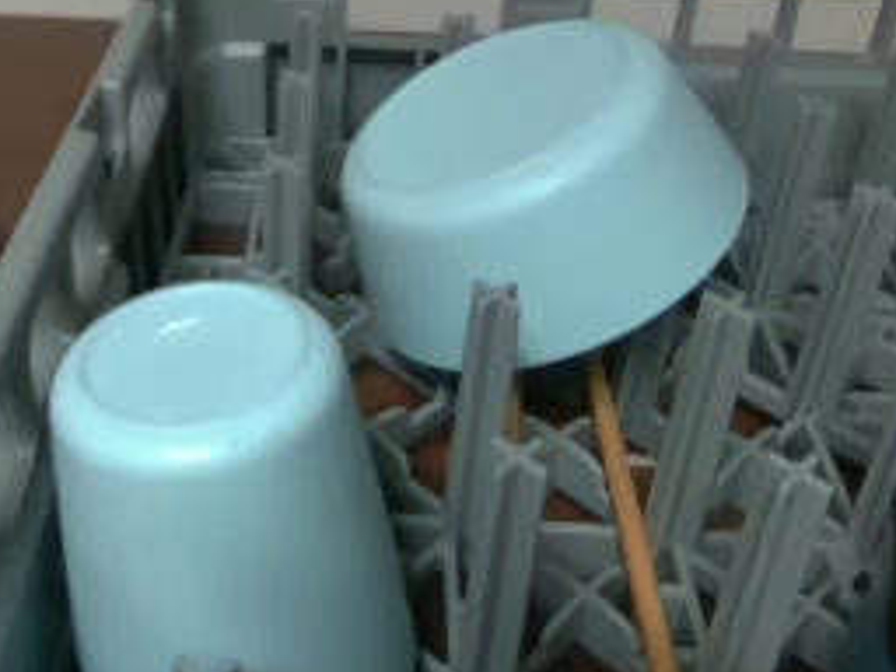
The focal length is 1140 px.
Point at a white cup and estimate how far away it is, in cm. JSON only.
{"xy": [232, 561], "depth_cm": 20.1}
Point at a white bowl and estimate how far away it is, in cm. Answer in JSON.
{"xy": [544, 169], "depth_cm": 28.0}
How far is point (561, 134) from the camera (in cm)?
28.5
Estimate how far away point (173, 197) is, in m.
0.412
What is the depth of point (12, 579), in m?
0.227
